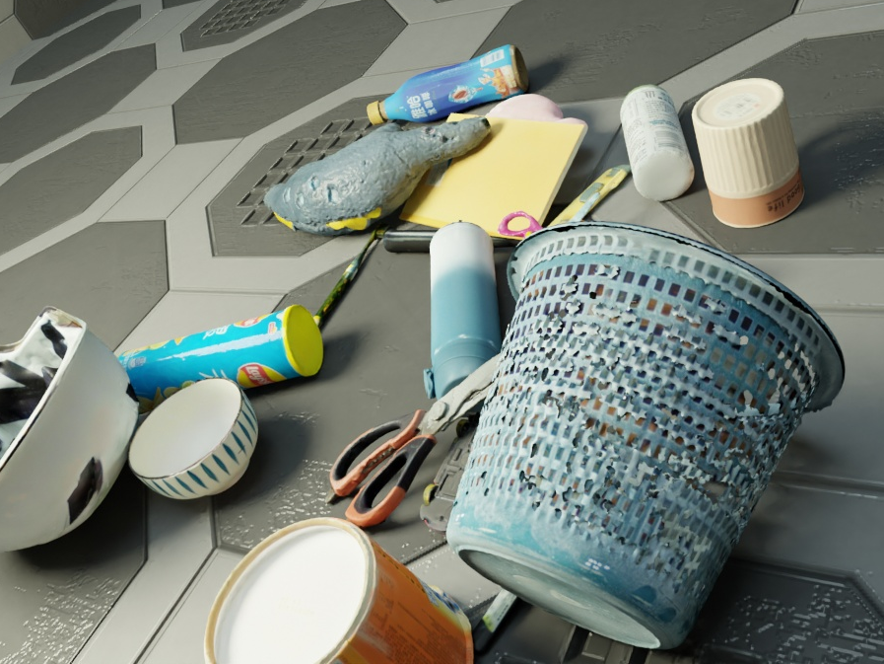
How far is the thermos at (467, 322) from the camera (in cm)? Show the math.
Edge pixels: (455, 222), (449, 392)
True span across the view ≈ 15.5 cm
Apparent span = √((455 - 449)² + (392 - 222)²) = 170 px
Focal length ≈ 900 px
Distance = focal length · true span / apparent span = 900 · 15.5 / 170 = 82.1 cm
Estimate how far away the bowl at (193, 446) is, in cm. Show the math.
Edge pixels: (131, 439), (257, 439)
True span across the view ≈ 11.5 cm
Apparent span = 257 - 131 = 126 px
Distance = focal length · true span / apparent span = 900 · 11.5 / 126 = 82.1 cm
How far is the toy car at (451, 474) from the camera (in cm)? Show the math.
Edge pixels: (465, 417), (430, 529)
True span across the view ≈ 9.1 cm
Apparent span = √((465 - 430)² + (529 - 417)²) = 117 px
Distance = focal length · true span / apparent span = 900 · 9.1 / 117 = 70.0 cm
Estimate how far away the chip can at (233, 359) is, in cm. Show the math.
Edge pixels: (133, 387), (321, 335)
True span across the view ≈ 19.8 cm
Apparent span = √((321 - 133)² + (387 - 335)²) = 195 px
Distance = focal length · true span / apparent span = 900 · 19.8 / 195 = 91.4 cm
